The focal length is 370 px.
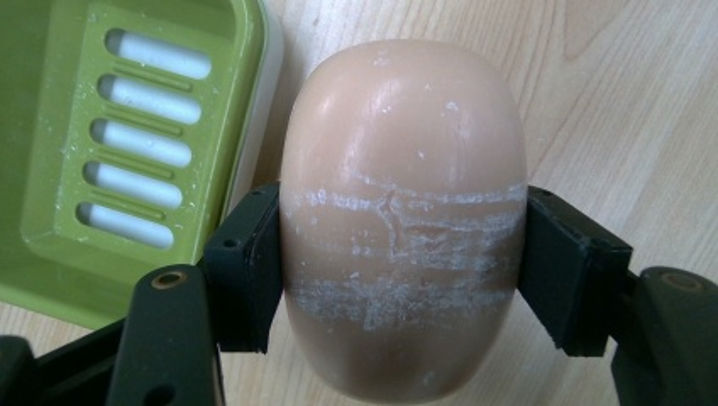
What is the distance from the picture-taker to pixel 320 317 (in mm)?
77

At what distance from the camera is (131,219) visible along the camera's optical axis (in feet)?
0.49

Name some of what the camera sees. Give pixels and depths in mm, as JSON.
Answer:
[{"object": "green soap dish", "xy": [58, 170], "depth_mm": 146}, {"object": "peach soap bar", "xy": [403, 210], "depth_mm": 68}]

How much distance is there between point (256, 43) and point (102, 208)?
0.323ft

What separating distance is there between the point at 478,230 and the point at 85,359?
73 millimetres

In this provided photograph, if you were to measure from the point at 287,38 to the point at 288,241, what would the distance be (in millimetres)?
98

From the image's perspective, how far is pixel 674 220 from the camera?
14.4 cm

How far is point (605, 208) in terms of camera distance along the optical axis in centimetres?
14.5

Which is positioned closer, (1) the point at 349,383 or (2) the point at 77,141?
(1) the point at 349,383

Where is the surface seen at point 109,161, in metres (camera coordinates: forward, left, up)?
(0.147, 0.101, 0.017)

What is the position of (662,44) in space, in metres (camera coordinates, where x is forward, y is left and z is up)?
(0.134, -0.112, 0.059)

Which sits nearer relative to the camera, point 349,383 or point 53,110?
point 349,383

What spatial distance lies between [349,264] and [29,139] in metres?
0.14

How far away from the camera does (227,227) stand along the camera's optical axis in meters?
0.07

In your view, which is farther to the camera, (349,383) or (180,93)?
(180,93)

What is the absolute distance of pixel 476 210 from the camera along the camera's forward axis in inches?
2.74

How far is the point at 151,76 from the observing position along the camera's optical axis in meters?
0.14

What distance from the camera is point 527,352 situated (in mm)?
156
